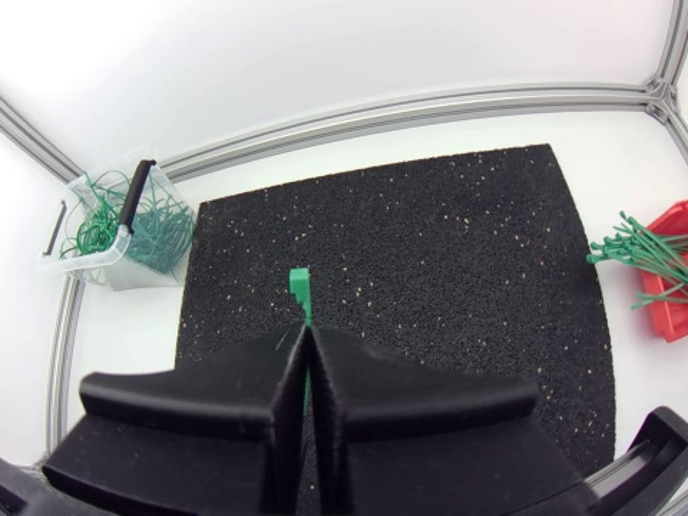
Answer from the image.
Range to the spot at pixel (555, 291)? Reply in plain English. Measured from the camera, the spot at pixel (555, 291) is 0.339 m away.
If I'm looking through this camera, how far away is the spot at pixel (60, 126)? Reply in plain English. The camera's distance to the spot at pixel (60, 126) comes out to 0.454 m.
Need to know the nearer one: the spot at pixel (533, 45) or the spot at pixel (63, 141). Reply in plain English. The nearer to the camera, of the spot at pixel (533, 45) and the spot at pixel (63, 141), is the spot at pixel (533, 45).
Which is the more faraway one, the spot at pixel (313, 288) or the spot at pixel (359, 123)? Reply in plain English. Of the spot at pixel (313, 288) and the spot at pixel (359, 123), the camera is farther from the spot at pixel (359, 123).
